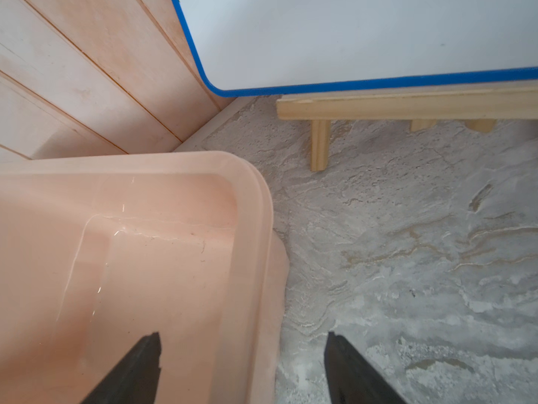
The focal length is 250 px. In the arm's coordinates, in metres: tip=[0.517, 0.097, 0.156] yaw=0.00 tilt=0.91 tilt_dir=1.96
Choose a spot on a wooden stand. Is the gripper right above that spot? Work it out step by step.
Wooden stand: pixel (444, 104)
Going straight down, the gripper lands at: (246, 348)
Gap right in the picture: about 0.097 m
Gap up in the picture: about 0.114 m
Picture right, in the arm's axes = (cos(yaw), sin(yaw)) = (cos(0.00), sin(0.00)) = (1.000, 0.000)
Picture up, in the arm's axes = (-sin(yaw), cos(yaw)) = (0.000, 1.000)
Move = gap right * picture right + gap up * picture up = 0.097 * (1.000, 0.000) + 0.114 * (0.000, 1.000) = (0.097, 0.114) m
New position = tip + move = (0.517, 0.097) + (0.097, 0.114) = (0.614, 0.211) m
Length of the move = sqrt(0.097^2 + 0.114^2) = 0.150 m
Lined up (within 0.02 m)? 0.150 >= 0.02, so no
